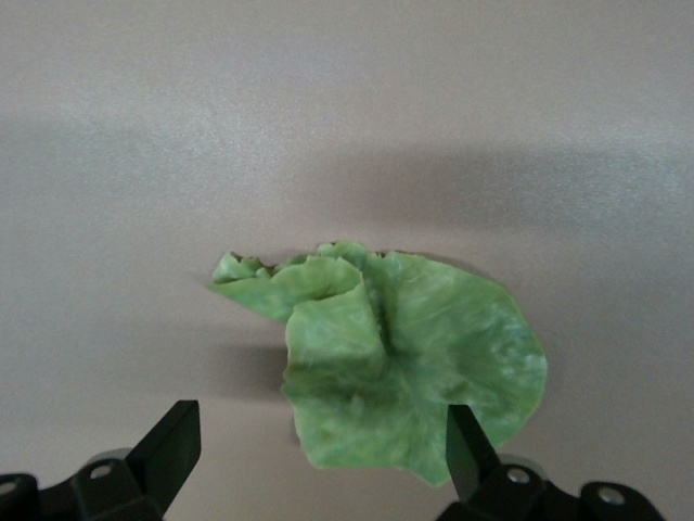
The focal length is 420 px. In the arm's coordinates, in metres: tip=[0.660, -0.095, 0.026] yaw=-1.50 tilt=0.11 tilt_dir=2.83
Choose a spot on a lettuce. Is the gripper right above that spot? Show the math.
Lettuce: pixel (401, 369)
Where the gripper would land: (328, 399)
Offset right in the picture ≈ 0.031 m
Offset up in the picture ≈ 0.013 m
Picture right, in the arm's axes = (cos(yaw), sin(yaw)) = (cos(-1.50), sin(-1.50)) = (0.071, -0.997)
Picture up, in the arm's axes = (-sin(yaw), cos(yaw)) = (0.997, 0.071)
Move = offset right × picture right + offset up × picture up = 0.031 × (0.071, -0.997) + 0.013 × (0.997, 0.071) = (0.015, -0.030) m
New position = tip + move = (0.660, -0.095) + (0.015, -0.030) = (0.675, -0.125) m
Length of the move = √(0.015² + (-0.030)²) = 0.034 m
Lined up (within 0.02 m)? 0.034 ≥ 0.02, so no
